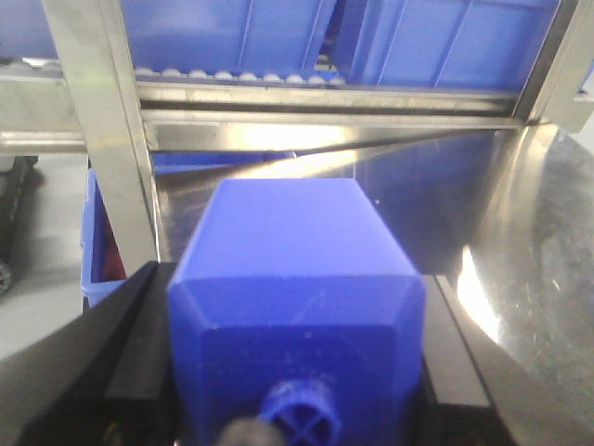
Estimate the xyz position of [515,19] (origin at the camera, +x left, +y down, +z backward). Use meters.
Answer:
(-0.336, -0.267, -0.665)

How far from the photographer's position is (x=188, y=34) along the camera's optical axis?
0.586 meters

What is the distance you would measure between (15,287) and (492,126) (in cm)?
136.9

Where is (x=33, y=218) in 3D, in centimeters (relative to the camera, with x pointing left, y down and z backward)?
(86.7, 5.2, -161.1)

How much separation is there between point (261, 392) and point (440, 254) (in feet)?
1.463

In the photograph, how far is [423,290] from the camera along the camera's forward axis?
7.5 centimetres

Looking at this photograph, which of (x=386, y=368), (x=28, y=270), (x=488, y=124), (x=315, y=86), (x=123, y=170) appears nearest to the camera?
(x=386, y=368)

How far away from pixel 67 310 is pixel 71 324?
1.424m

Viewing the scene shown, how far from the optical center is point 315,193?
0.126 metres

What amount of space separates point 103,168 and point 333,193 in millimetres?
456

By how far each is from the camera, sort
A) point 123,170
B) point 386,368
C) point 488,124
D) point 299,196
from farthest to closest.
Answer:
point 488,124
point 123,170
point 299,196
point 386,368

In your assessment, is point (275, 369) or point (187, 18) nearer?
point (275, 369)

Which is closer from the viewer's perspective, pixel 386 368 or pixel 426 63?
pixel 386 368

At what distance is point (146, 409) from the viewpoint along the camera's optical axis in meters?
0.072

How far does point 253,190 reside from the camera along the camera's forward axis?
0.128 m

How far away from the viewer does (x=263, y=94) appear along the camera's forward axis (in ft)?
1.947

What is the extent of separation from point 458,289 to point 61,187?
65.37 inches

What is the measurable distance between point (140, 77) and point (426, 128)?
394mm

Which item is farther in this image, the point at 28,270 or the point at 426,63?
the point at 28,270

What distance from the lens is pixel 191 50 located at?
599 mm

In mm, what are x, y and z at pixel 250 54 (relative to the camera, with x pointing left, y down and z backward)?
(46, -206, -633)

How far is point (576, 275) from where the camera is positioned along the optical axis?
0.478 m

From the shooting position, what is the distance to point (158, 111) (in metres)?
0.543
